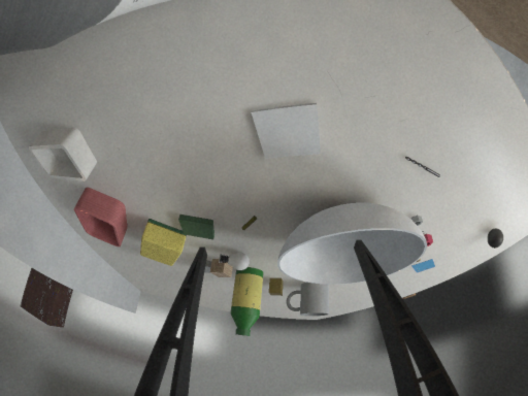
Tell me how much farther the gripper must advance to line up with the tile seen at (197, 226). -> 14.4 centimetres
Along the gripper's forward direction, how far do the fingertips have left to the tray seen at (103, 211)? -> 12.6 centimetres
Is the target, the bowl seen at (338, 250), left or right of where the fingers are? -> right
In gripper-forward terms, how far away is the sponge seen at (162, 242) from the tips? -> 13.6 centimetres
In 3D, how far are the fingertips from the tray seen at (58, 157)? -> 31.6 centimetres
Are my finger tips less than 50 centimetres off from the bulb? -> yes
